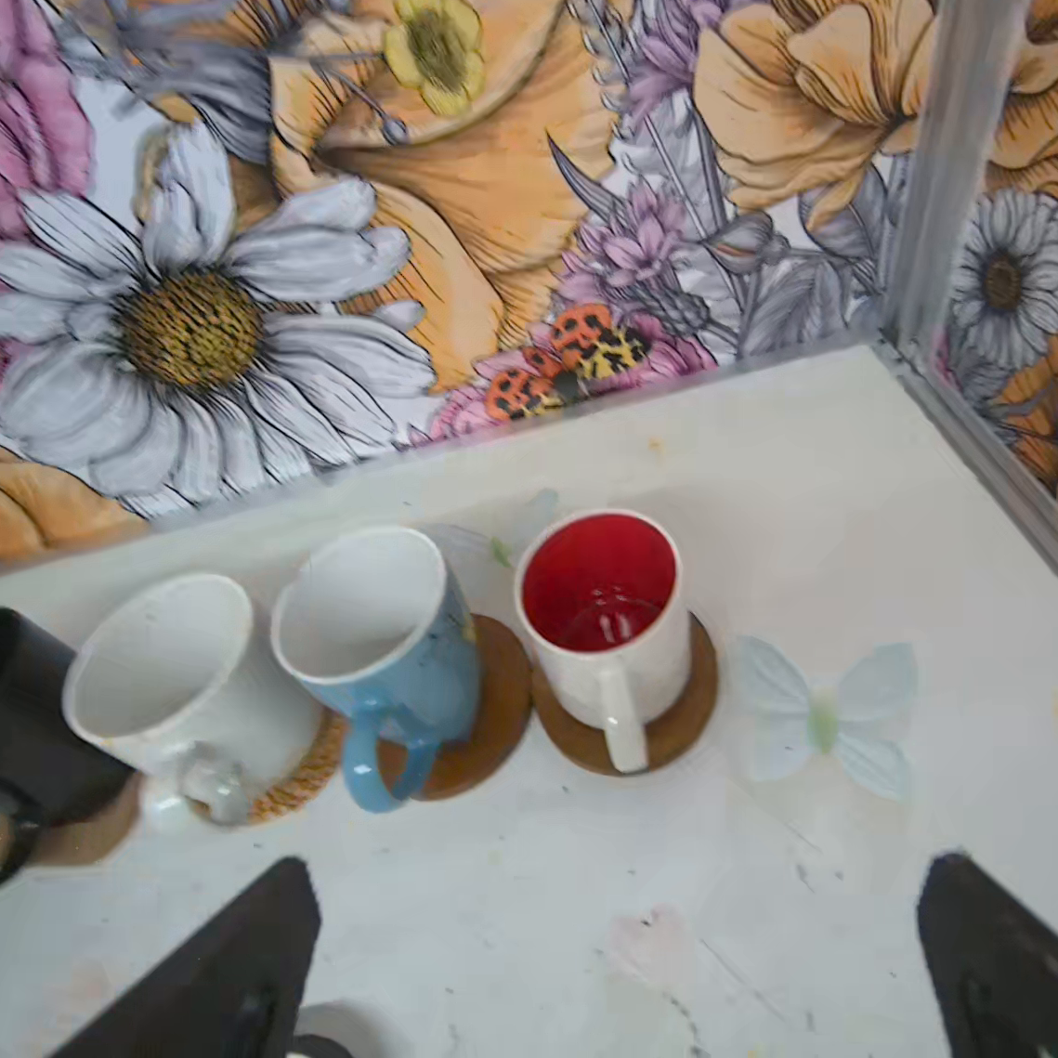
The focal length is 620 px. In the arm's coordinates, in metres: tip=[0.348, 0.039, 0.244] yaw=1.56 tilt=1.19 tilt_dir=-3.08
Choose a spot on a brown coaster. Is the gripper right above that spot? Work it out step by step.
Brown coaster: pixel (507, 698)
Spot straight below the gripper: (712, 1031)
Error right in the image ≈ -0.103 m
Error up in the image ≈ 0.148 m
Image right, in the arm's axes = (cos(yaw), sin(yaw)) = (cos(1.56), sin(1.56)) = (0.011, 1.000)
Image up, in the arm's axes = (-sin(yaw), cos(yaw)) = (-1.000, 0.011)
Move = error right × image right + error up × image up = -0.103 × (0.011, 1.000) + 0.148 × (-1.000, 0.011) = (-0.149, -0.101) m
New position = tip + move = (0.348, 0.039) + (-0.149, -0.101) = (0.199, -0.062) m
Length of the move = √((-0.149)² + (-0.101)²) = 0.180 m
Lined up (within 0.02 m)? 0.180 ≥ 0.02, so no
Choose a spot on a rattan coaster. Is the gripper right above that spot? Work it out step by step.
Rattan coaster: pixel (304, 775)
Spot straight below the gripper: (712, 1031)
Error right in the image ≈ -0.225 m
Error up in the image ≈ 0.118 m
Image right, in the arm's axes = (cos(yaw), sin(yaw)) = (cos(1.56), sin(1.56)) = (0.011, 1.000)
Image up, in the arm's axes = (-sin(yaw), cos(yaw)) = (-1.000, 0.011)
Move = error right × image right + error up × image up = -0.225 × (0.011, 1.000) + 0.118 × (-1.000, 0.011) = (-0.120, -0.224) m
New position = tip + move = (0.348, 0.039) + (-0.120, -0.224) = (0.228, -0.185) m
Length of the move = √((-0.120)² + (-0.224)²) = 0.254 m
Lined up (within 0.02 m)? 0.254 ≥ 0.02, so no
